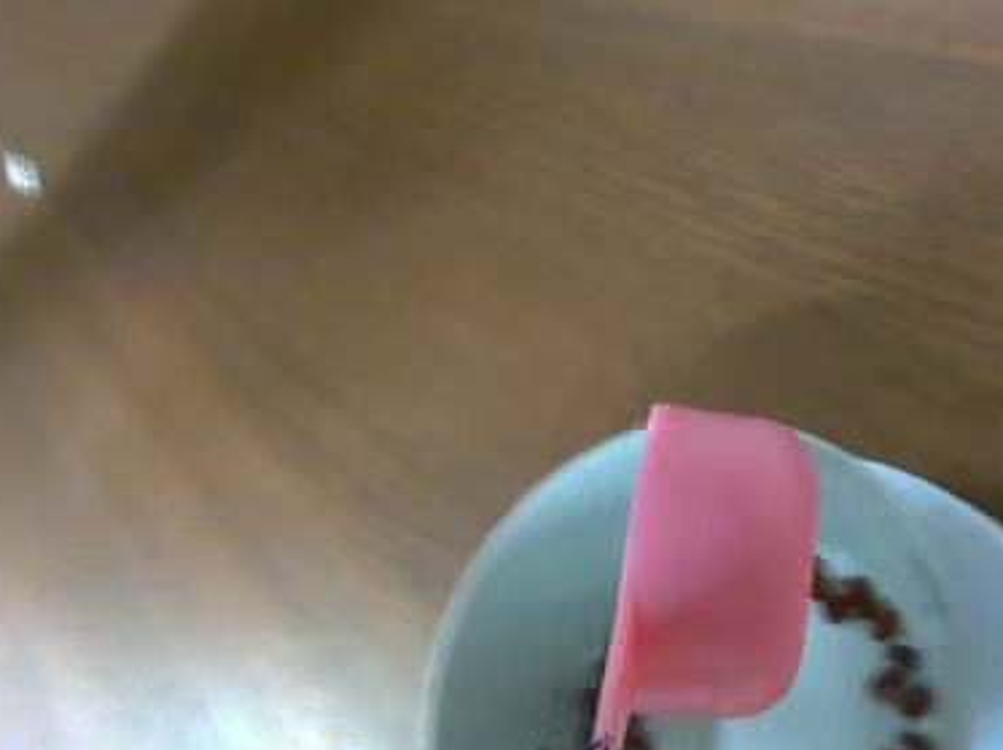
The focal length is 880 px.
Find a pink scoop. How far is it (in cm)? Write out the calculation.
Pixel: (708, 641)
Opposite edges: (694, 712), (743, 418)
Apparent size = √((743 - 694)² + (712 - 418)²) = 298 px
Actual size ≈ 4.0 cm
Depth = focal length × actual size / apparent size = 880 × 4.0 / 298 = 11.8 cm
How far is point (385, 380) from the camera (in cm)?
40.6
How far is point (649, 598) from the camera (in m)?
0.109
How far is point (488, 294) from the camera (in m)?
0.394
